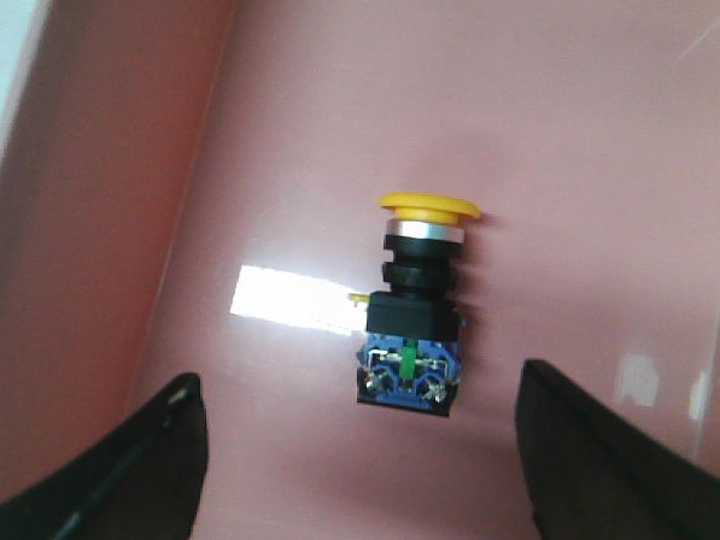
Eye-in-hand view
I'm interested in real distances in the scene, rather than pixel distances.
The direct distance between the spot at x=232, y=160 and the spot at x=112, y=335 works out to 0.085m.
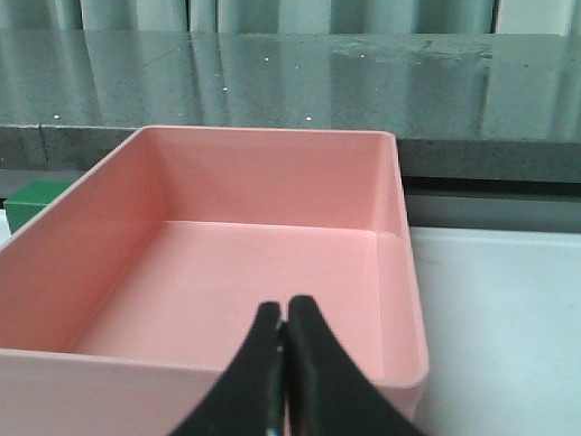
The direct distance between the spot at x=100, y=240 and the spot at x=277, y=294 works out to 0.147m.
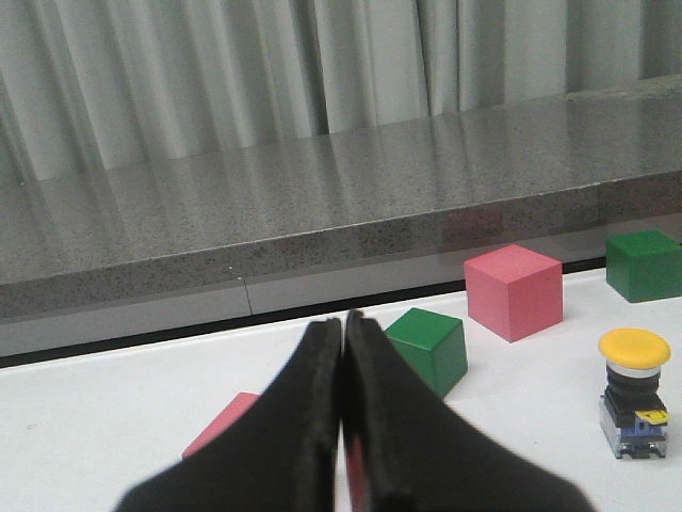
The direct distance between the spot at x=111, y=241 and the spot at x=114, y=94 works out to 0.627m.
